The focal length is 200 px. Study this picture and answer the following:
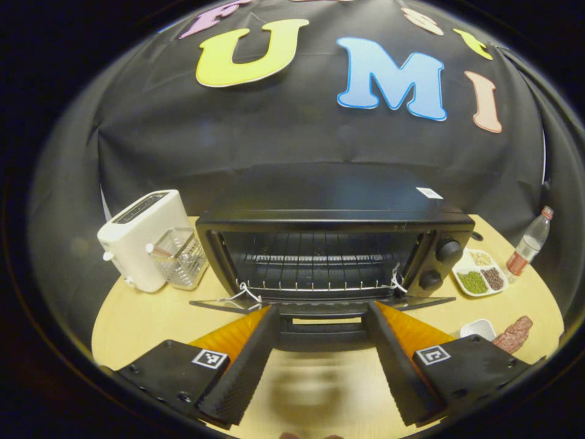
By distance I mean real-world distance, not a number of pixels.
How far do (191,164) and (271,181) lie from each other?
362mm

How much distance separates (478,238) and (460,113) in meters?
0.43

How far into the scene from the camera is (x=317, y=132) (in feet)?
1.46

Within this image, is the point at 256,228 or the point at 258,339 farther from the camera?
the point at 256,228

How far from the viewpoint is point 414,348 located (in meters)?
0.06

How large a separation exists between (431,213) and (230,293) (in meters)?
0.31

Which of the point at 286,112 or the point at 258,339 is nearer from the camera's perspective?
the point at 258,339

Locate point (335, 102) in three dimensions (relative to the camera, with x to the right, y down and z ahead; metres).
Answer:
(0.096, -0.334, 0.398)

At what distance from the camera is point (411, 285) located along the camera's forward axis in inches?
9.12

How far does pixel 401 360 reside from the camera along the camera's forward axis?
55mm

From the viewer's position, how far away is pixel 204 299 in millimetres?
324

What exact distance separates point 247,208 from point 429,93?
58.9 cm

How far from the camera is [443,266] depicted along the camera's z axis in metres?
0.20

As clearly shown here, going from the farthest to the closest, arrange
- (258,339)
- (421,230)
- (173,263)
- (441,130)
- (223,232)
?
(441,130) > (173,263) > (223,232) > (421,230) > (258,339)

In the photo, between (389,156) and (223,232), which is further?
(389,156)

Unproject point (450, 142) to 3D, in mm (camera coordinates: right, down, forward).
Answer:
(453, -268, 391)

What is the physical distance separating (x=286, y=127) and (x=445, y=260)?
0.46 metres

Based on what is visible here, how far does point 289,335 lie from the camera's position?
0.438ft

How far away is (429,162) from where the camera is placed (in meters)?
0.44

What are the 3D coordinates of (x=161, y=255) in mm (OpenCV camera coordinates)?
(-220, 64, 266)

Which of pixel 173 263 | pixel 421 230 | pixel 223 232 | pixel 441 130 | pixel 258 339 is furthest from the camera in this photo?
pixel 441 130

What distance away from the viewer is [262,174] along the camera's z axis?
33.4 centimetres

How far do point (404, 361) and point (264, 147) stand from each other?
52.2cm
